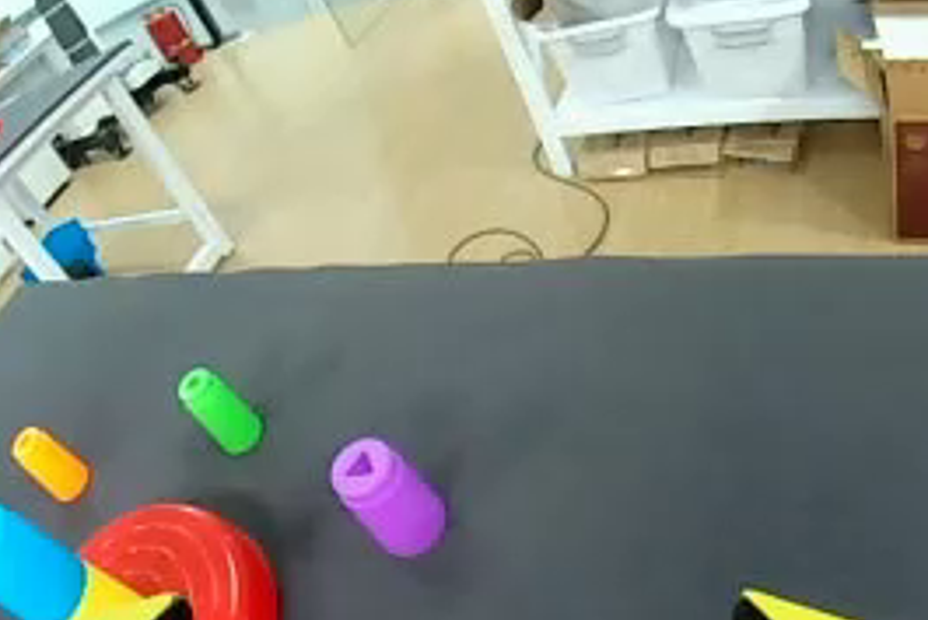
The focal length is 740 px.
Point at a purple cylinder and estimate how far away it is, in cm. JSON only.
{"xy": [376, 478], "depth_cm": 31.4}
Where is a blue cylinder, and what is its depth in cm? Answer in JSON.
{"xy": [12, 562], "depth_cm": 27.5}
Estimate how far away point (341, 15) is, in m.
3.59
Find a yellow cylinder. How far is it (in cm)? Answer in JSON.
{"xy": [43, 457], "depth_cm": 45.4}
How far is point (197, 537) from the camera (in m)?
0.37
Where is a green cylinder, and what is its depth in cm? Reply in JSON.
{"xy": [229, 422], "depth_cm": 41.5}
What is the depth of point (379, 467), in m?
0.32
